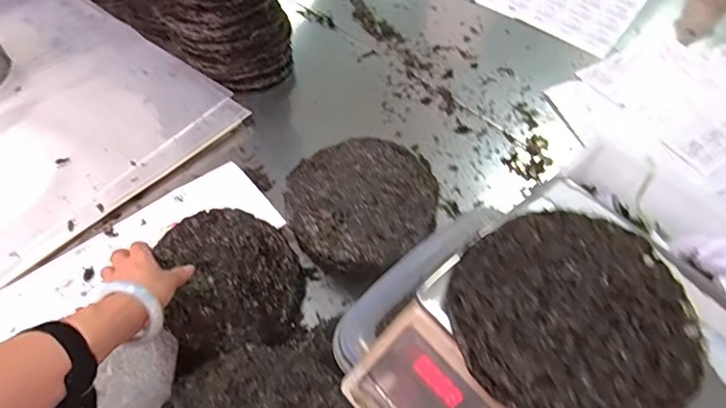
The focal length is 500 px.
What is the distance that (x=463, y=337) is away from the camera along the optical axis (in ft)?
1.415

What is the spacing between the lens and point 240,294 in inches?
27.65

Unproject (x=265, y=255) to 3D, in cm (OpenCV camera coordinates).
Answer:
(-14.4, 7.6, 74.1)

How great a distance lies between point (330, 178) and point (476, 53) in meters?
0.578

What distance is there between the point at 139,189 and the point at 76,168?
11.6 centimetres

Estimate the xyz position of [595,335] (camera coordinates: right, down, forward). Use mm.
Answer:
(197, 111, 425)

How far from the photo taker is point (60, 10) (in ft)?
3.537

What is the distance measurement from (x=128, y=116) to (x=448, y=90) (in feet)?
2.053

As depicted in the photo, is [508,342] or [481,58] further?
[481,58]

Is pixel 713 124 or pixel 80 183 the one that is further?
pixel 713 124

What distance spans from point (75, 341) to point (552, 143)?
84.7 centimetres

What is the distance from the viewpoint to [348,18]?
46.44 inches

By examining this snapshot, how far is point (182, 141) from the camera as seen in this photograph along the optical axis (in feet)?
3.005

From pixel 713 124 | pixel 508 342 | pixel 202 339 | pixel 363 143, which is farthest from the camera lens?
pixel 713 124

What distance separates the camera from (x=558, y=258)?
473mm

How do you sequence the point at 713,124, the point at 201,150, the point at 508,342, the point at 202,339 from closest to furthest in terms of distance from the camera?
the point at 508,342, the point at 202,339, the point at 201,150, the point at 713,124

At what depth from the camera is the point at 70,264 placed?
73.0 centimetres

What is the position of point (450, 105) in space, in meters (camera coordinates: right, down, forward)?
(0.179, -0.200, 1.025)

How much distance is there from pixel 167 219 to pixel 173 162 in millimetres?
142

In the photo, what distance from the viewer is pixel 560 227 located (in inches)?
19.32

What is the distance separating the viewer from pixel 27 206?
821mm

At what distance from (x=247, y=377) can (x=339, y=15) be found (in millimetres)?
913
